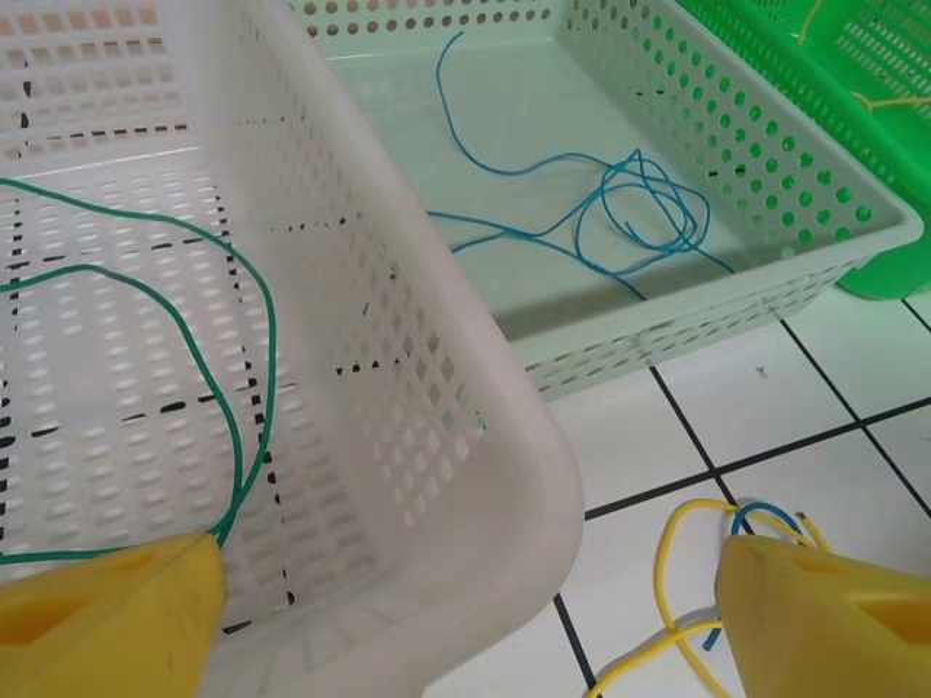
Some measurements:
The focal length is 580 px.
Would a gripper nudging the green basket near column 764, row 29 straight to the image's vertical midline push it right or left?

left

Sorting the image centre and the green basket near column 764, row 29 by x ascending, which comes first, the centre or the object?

the centre

